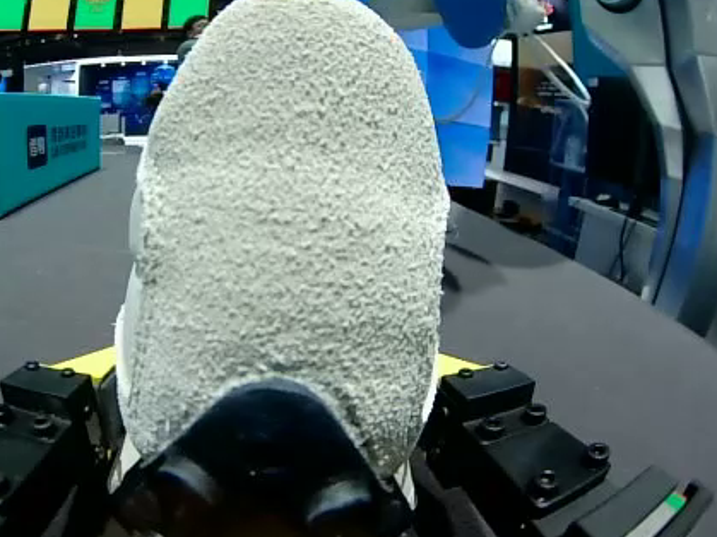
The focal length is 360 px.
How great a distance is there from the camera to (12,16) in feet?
7.83

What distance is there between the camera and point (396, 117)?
0.226 ft

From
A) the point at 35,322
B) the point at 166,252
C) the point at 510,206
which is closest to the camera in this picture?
the point at 166,252

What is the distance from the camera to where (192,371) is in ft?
0.19

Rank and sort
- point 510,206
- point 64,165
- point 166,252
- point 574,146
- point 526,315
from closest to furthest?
point 166,252, point 526,315, point 64,165, point 574,146, point 510,206

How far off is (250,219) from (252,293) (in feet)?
0.04

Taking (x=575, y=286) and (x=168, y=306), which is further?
(x=575, y=286)

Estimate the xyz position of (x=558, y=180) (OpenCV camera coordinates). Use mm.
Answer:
(1390, -525, 2142)

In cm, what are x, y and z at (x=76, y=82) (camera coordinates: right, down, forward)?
(-429.2, -283.0, 379.1)

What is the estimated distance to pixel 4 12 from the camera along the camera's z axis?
87.77 inches

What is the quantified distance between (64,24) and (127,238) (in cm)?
618.0

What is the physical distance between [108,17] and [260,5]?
6.31 meters

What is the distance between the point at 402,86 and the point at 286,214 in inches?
1.46

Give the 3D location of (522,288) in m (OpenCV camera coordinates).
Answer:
(0.134, 0.019, 0.273)

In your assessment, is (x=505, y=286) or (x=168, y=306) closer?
(x=168, y=306)

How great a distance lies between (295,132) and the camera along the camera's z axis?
0.207 feet

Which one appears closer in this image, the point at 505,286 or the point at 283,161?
the point at 283,161

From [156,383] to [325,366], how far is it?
3.2 cm

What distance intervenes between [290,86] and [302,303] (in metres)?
0.04

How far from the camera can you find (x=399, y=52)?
7.0 cm

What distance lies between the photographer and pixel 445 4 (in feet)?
0.76

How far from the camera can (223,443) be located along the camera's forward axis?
0.181ft

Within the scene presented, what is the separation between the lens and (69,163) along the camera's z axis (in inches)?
15.79
